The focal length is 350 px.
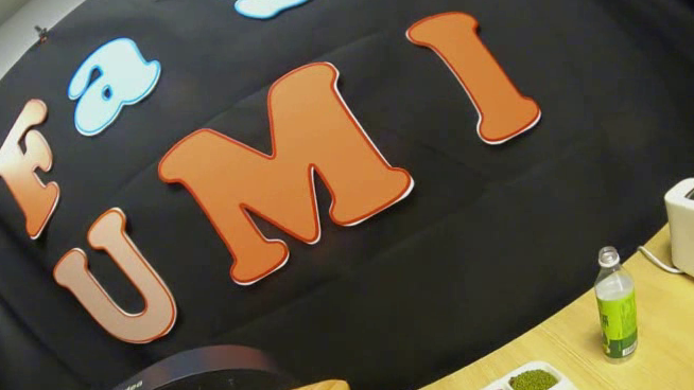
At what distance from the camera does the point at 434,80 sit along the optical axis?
59.4cm

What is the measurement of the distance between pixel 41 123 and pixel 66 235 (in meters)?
0.359

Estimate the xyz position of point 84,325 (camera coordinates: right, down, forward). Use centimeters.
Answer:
(-74.2, 38.4, 68.0)

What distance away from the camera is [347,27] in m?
0.592

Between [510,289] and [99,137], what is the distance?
95.8 cm

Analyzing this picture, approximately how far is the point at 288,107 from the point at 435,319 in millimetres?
541

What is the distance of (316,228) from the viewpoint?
24.20 inches

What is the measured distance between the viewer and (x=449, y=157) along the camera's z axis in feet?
1.977

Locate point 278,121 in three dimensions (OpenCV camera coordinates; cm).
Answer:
(-11.8, -15.6, 60.0)

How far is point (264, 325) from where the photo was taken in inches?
24.93

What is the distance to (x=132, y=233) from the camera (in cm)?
62.3

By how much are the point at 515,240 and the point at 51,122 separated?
3.633ft

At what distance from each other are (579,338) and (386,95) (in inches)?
24.15

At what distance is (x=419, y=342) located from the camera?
0.629 meters

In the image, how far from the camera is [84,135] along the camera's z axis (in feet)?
1.996

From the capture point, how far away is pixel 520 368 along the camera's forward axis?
48.0 cm

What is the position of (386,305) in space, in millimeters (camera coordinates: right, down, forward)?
(82, 240, 625)

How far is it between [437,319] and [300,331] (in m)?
0.283
